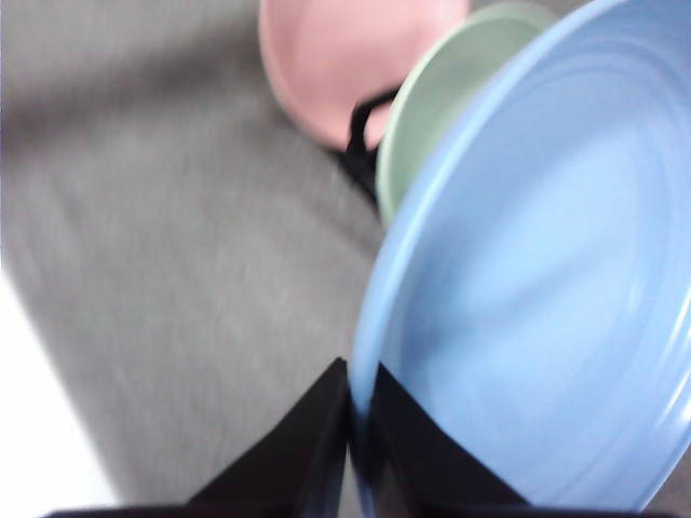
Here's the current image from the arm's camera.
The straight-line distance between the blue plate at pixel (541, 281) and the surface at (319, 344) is 8.7 inches.
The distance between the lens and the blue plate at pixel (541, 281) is 7.2 inches.
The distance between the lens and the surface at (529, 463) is 7.8 inches.
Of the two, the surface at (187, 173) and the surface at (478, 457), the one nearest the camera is the surface at (478, 457).
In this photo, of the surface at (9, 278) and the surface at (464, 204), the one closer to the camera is the surface at (464, 204).
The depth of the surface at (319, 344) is 14.6 inches.
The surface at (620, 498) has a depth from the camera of 7.8 inches.
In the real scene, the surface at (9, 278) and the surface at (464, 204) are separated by 13.9 inches, point to point.
